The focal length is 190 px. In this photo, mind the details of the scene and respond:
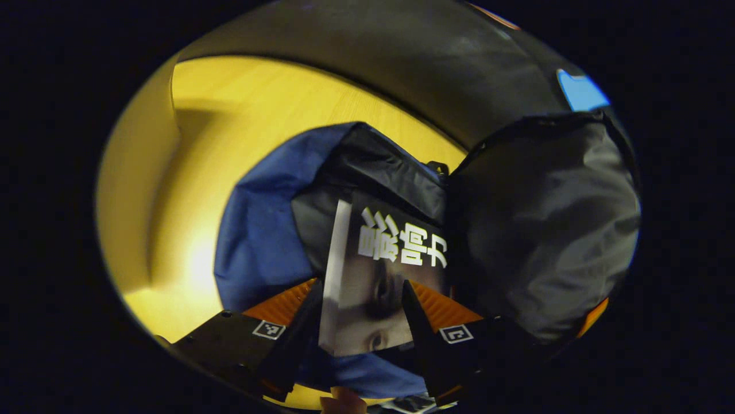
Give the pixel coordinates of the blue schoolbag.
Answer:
(258, 241)

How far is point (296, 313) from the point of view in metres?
0.083

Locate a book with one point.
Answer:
(373, 287)

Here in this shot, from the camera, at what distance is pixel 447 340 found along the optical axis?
5.6cm

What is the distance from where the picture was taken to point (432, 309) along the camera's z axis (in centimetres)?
9.2

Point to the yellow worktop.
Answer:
(229,115)

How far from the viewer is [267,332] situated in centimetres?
5.8

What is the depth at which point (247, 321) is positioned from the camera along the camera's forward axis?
0.061 metres

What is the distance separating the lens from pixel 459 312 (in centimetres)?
8.3

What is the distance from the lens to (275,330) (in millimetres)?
60

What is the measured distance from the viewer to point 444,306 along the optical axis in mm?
94
